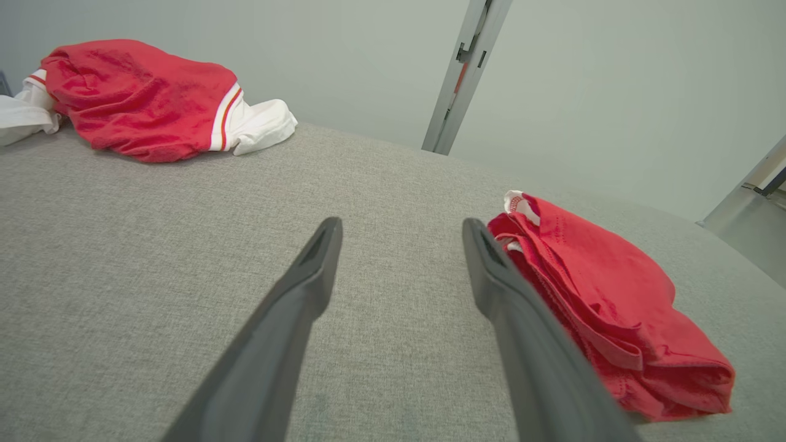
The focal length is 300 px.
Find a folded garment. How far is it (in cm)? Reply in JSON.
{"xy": [601, 301], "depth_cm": 18.6}
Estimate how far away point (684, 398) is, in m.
0.172
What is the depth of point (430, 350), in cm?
19.3
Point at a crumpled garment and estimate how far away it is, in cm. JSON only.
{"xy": [140, 99], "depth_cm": 27.4}
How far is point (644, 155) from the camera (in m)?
0.810
